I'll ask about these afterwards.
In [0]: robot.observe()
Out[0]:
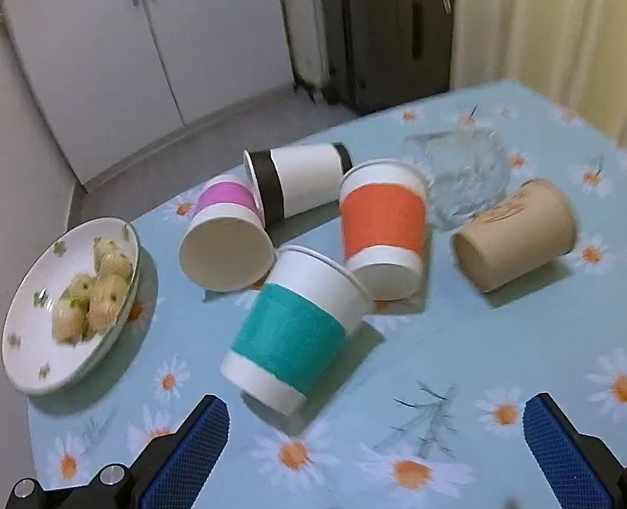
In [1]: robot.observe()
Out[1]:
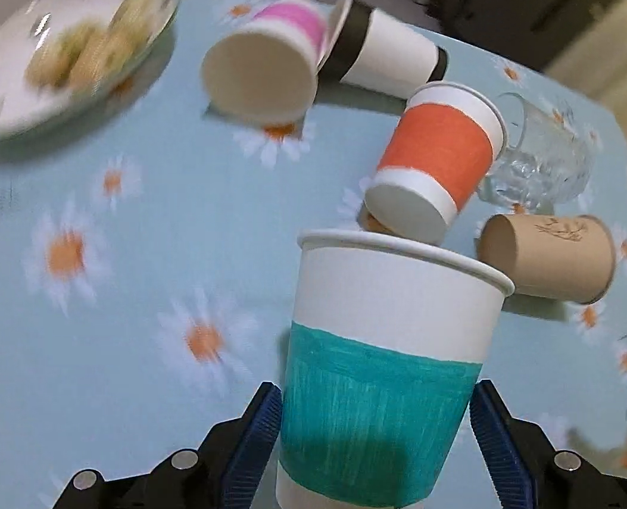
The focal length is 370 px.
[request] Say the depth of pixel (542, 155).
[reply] 234 millimetres
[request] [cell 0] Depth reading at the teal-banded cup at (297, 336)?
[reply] 208 millimetres
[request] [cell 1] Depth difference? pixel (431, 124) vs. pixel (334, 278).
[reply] 112 millimetres
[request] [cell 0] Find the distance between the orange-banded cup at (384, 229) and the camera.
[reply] 251 millimetres
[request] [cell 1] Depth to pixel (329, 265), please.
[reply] 97 millimetres
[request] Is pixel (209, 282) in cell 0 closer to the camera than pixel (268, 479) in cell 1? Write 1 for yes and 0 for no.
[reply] 0
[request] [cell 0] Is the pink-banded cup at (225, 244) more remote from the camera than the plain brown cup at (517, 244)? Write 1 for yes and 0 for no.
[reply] 1
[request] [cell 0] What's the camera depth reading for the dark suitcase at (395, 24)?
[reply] 971 millimetres
